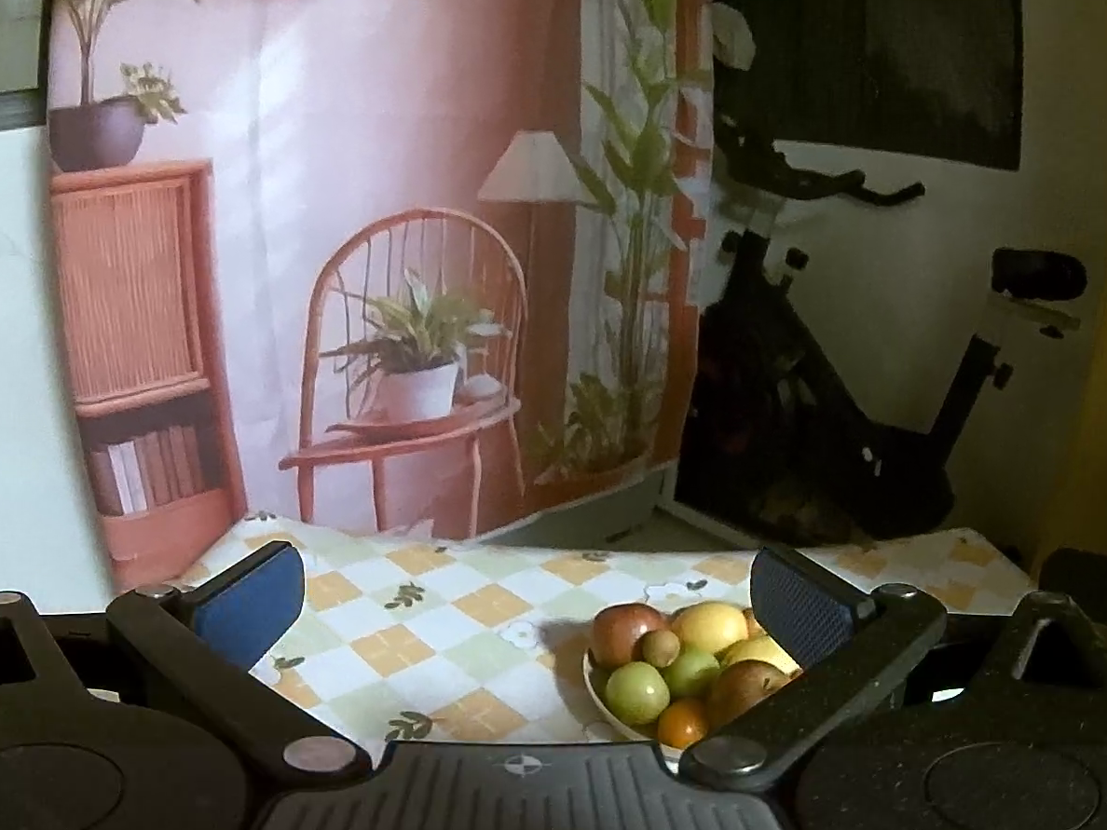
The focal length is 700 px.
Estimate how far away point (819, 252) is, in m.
1.608
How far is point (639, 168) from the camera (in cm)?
131.9
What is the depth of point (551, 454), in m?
1.370
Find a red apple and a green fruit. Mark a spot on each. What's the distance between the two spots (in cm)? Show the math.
Red apple: at (626, 632), depth ≈ 50.8 cm
Green fruit: at (636, 692), depth ≈ 46.6 cm
Difference across the image ≈ 3.4 cm
Depth difference = 50.8 - 46.6 = 4.2 cm
Straight-line distance = sqrt(difference across the image^2 + depth difference^2) = sqrt(3.4^2 + 4.2^2) = 5.4 cm
